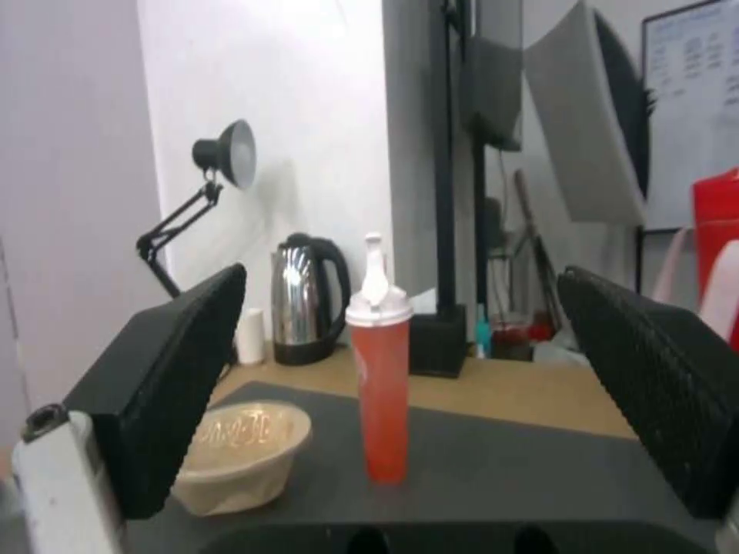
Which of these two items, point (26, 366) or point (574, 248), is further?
point (574, 248)

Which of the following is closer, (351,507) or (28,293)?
(351,507)

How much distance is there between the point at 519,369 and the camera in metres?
0.809

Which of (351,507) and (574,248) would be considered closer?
(351,507)

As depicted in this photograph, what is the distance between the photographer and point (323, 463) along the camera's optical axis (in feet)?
1.806

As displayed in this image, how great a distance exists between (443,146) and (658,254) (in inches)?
95.01

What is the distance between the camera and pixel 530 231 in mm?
2705

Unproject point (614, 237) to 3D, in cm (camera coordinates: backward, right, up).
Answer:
(-285.0, 186.4, 22.2)

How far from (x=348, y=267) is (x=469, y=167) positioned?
696mm

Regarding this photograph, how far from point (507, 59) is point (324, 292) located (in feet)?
2.604

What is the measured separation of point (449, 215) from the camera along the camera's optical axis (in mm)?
969

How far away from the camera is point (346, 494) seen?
48.5 cm

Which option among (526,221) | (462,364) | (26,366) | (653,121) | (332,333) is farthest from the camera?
(526,221)

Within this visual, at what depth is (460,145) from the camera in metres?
1.349

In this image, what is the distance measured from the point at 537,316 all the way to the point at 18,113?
10.718ft

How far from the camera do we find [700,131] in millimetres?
2184

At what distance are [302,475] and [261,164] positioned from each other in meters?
0.731

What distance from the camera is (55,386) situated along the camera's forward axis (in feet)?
3.610

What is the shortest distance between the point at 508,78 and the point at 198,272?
110.0cm

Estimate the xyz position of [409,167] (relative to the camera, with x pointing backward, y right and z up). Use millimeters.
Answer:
(-976, 97, 213)

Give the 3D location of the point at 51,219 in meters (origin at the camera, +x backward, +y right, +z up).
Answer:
(-1.069, -0.928, 0.122)

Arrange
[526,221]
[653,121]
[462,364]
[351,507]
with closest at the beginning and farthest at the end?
1. [351,507]
2. [462,364]
3. [653,121]
4. [526,221]

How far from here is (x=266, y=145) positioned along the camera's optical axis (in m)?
1.041
